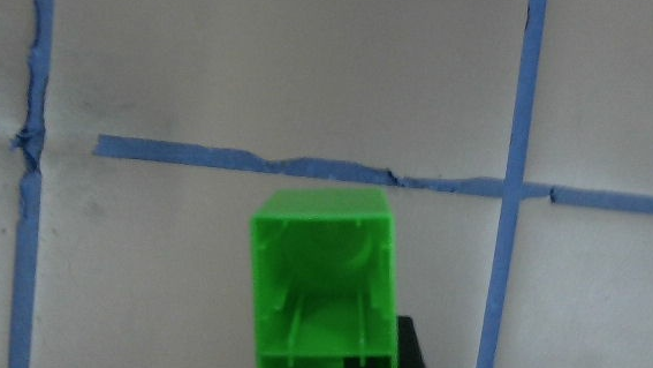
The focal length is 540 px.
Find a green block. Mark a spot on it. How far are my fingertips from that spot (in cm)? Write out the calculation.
Where the fingertips would meet: pixel (378, 351), depth ≈ 16.0 cm
Green block: pixel (321, 241), depth ≈ 16.7 cm
Forward = object depth − fingertip depth = 16.7 − 16.0 = 0.7 cm
Right of the fingertips ≈ -1.7 cm
Down from the fingertips ≈ -3.2 cm
Distance = √(forward² + right² + down²) = √(0.7² + (-1.7)² + (-3.2)²) = 3.7 cm
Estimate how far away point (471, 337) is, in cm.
29.1
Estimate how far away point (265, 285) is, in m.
0.14
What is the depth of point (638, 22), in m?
0.28
